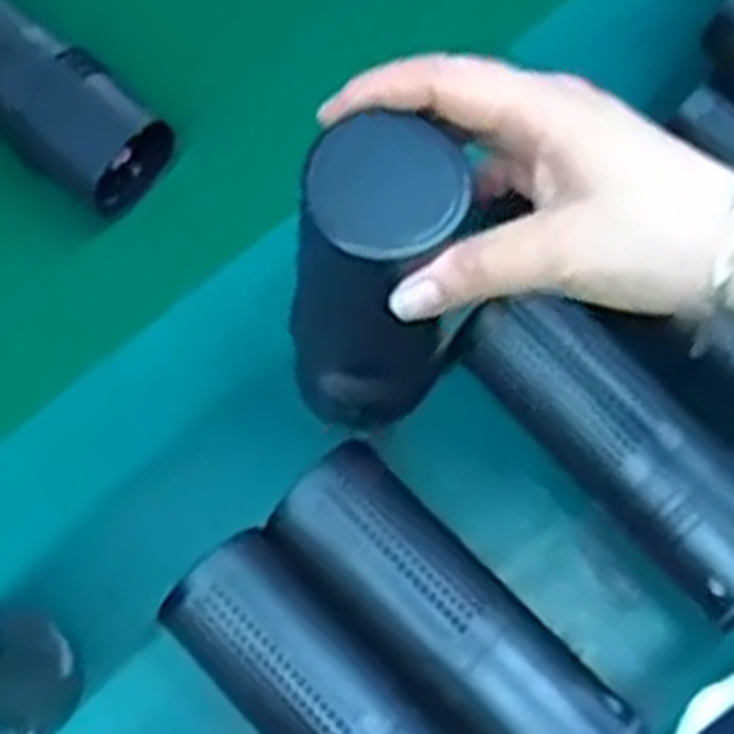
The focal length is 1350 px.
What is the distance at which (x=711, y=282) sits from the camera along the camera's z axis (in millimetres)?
404

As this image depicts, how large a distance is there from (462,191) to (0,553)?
350 mm

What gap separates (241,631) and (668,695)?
0.607ft

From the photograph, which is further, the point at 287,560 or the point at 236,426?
the point at 236,426

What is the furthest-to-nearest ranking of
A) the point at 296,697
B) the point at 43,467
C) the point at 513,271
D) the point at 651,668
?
the point at 43,467, the point at 651,668, the point at 296,697, the point at 513,271

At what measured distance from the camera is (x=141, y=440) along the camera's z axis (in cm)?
67.9

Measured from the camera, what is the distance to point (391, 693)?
517 millimetres

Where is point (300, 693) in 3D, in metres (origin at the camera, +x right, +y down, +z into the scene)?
(-0.025, 0.124, 0.511)

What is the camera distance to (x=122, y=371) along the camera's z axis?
2.232 ft

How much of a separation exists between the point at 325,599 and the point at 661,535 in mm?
139

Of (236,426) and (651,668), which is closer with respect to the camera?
(651,668)

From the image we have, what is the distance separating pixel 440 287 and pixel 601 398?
0.476ft

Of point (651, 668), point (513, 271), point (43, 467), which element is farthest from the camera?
point (43, 467)

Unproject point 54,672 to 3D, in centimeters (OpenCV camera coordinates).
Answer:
(-11.8, 11.5, 50.7)

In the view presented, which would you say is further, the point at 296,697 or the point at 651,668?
the point at 651,668

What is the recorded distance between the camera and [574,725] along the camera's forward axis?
511mm

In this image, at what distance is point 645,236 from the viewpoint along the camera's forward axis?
402mm

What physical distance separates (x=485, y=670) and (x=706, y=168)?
215 millimetres

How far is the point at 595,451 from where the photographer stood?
55.7 cm

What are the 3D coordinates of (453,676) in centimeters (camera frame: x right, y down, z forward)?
(3.3, 11.9, 51.7)

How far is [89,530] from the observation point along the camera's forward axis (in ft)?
2.214

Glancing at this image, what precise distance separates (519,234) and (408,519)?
6.45 inches

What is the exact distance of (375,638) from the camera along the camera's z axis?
1.717 feet
